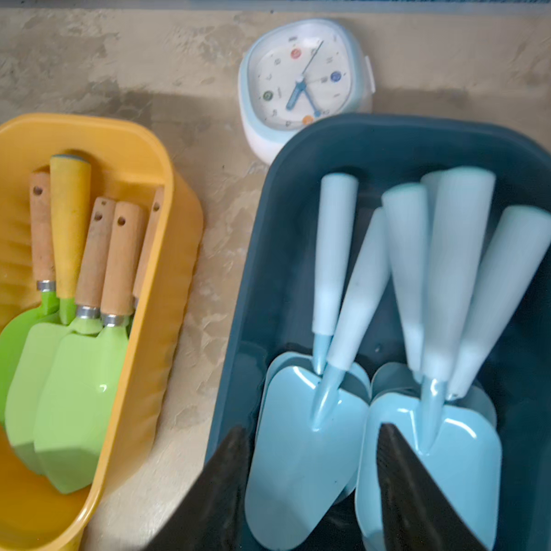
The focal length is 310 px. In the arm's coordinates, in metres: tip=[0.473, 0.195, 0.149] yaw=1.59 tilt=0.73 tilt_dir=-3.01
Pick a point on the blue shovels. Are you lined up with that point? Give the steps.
Blue shovels: pixel (455, 267)
Going straight down, the gripper lands at: (330, 403)
Offset right in the picture ≈ 0.068 m
Offset up in the picture ≈ 0.069 m
Picture right, in the arm's axes = (cos(yaw), sin(yaw)) = (cos(1.59), sin(1.59)) = (-0.019, 1.000)
Picture up, in the arm's axes = (-sin(yaw), cos(yaw)) = (-1.000, -0.019)
Move = offset right * picture right + offset up * picture up = 0.068 * (-0.019, 1.000) + 0.069 * (-1.000, -0.019) = (-0.070, 0.067) m
New position = tip + move = (0.473, 0.195) + (-0.070, 0.067) = (0.403, 0.262) m
Distance to move = sqrt((-0.070)^2 + 0.067^2) = 0.097 m
Lined up (within 0.02 m)? 0.097 >= 0.02, so no
